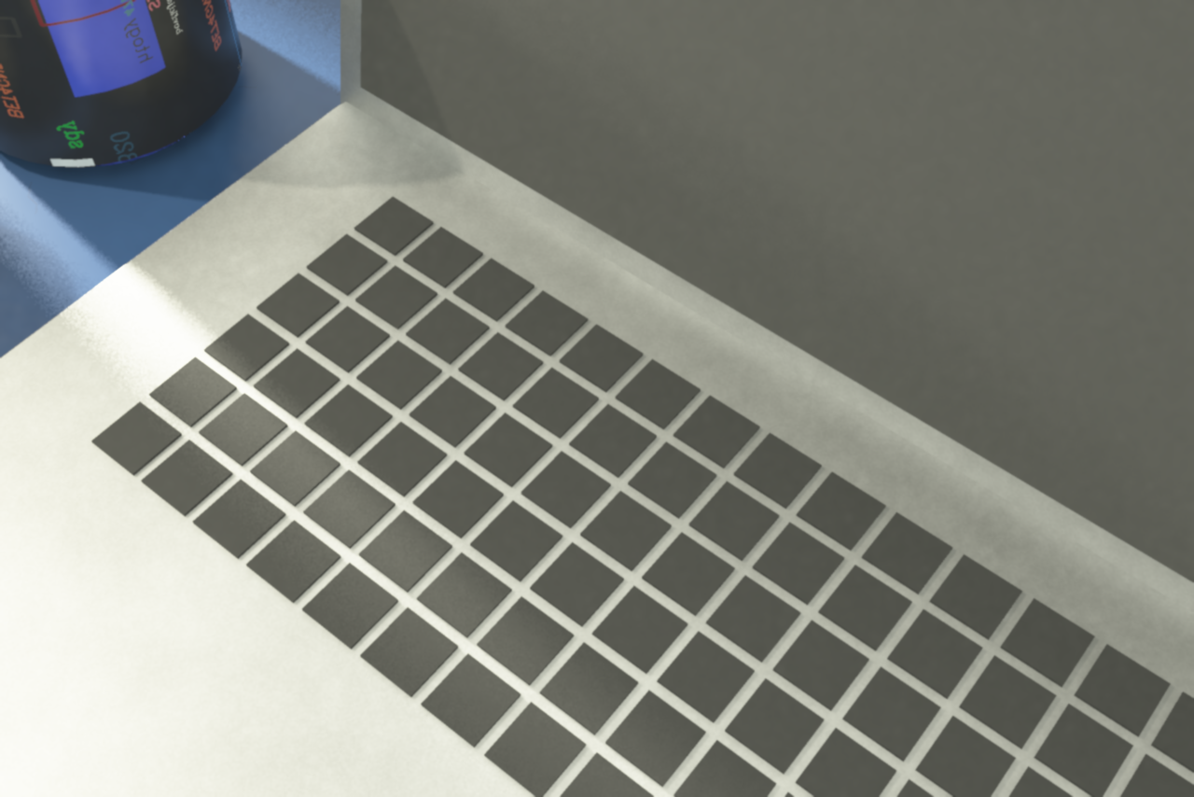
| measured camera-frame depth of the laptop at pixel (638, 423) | 36.4 centimetres |
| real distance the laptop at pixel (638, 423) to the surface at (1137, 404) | 12.1 centimetres |
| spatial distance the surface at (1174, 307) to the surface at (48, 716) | 26.1 centimetres |
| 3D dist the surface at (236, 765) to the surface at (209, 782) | 0.7 centimetres |
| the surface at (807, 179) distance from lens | 33.8 centimetres |
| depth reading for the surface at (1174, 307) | 29.5 centimetres |
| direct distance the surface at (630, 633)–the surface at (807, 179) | 11.6 centimetres |
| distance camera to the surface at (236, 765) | 30.9 centimetres |
